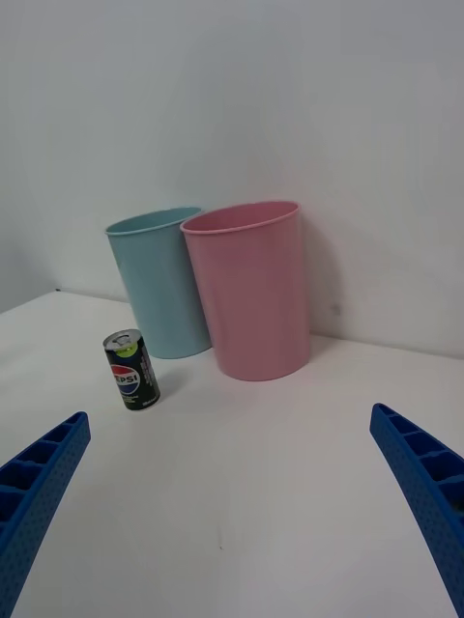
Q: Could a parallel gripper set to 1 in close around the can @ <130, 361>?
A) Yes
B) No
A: B) No
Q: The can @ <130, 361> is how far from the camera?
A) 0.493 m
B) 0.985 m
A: A) 0.493 m
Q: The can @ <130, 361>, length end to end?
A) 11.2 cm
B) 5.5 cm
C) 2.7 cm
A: A) 11.2 cm
